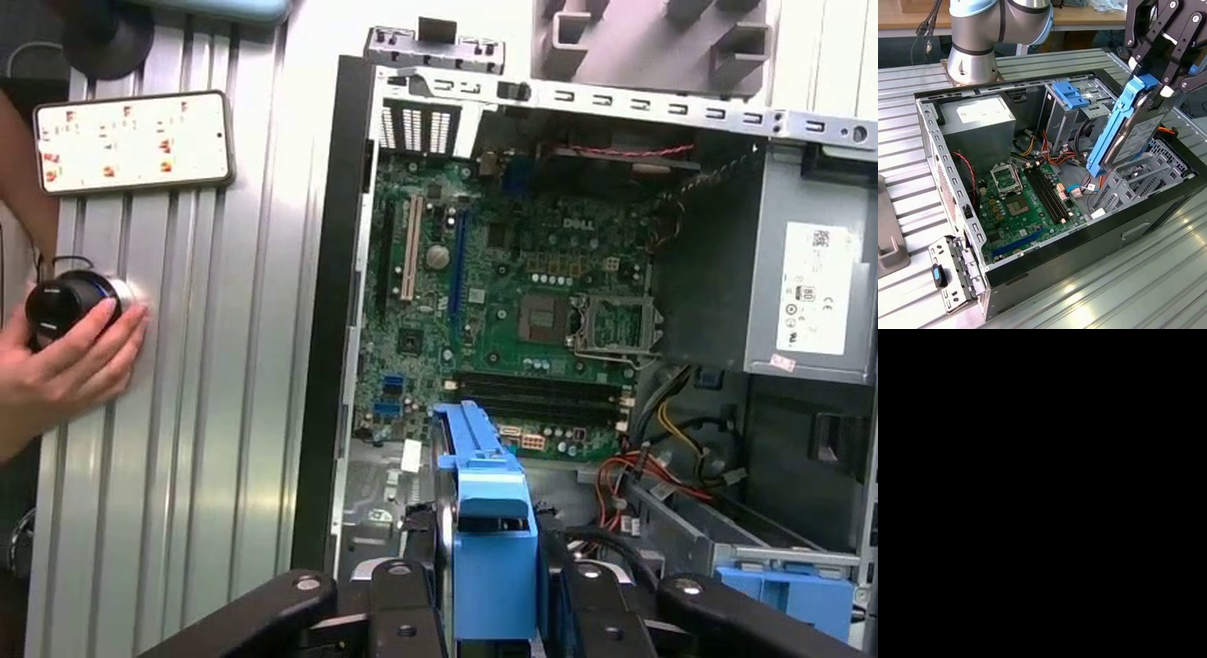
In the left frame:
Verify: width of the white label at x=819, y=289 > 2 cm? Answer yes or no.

Yes.

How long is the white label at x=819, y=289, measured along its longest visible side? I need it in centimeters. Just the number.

7.8

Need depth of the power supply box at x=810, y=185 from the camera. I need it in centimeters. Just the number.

32.4

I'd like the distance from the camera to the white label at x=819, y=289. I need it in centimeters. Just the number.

32.6

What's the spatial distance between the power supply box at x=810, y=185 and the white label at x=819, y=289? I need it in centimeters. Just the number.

6.2

